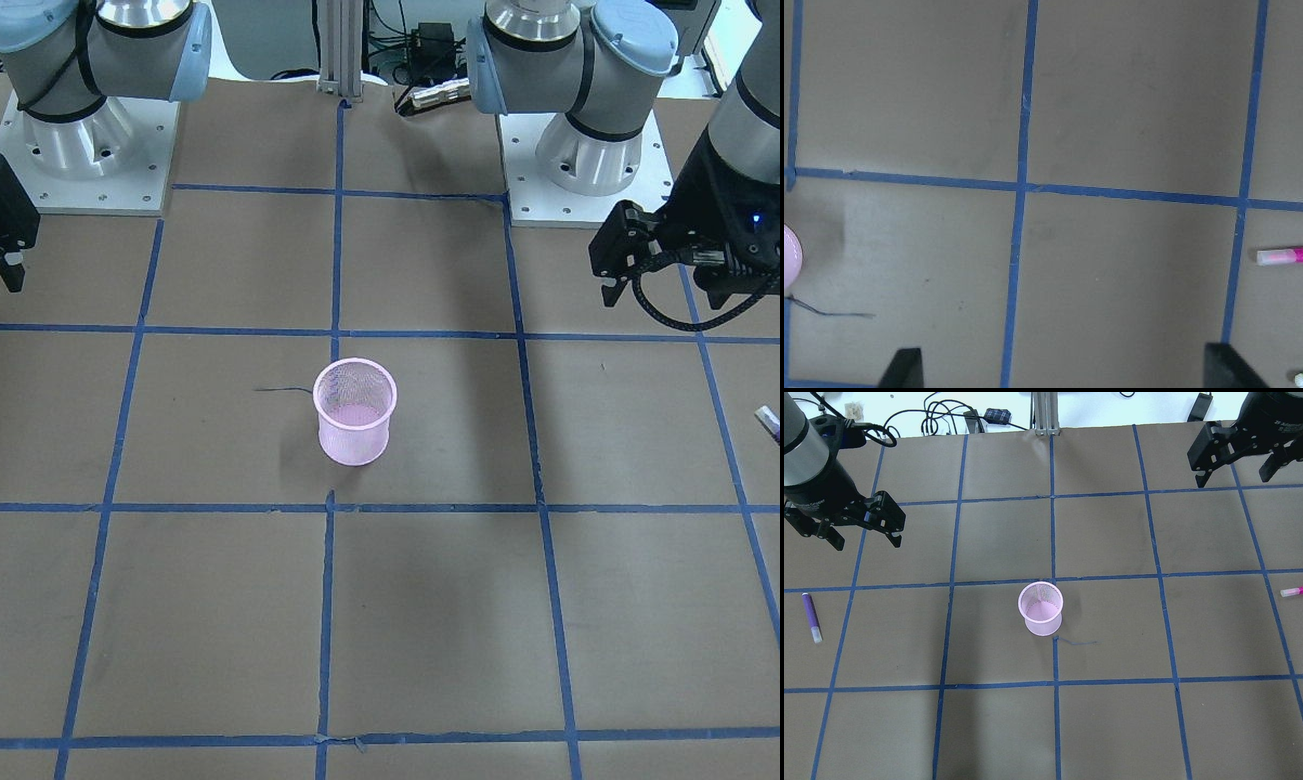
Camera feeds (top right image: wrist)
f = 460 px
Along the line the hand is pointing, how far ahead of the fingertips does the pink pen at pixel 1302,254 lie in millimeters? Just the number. 327
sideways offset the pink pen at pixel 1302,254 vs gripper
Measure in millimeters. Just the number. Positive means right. +280
